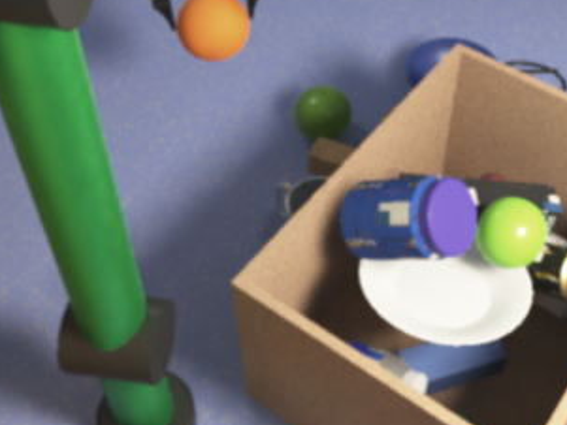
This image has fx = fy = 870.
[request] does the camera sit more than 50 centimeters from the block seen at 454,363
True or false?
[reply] True
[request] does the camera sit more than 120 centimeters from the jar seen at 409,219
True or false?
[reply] False
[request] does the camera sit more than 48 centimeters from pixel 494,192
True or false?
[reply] True
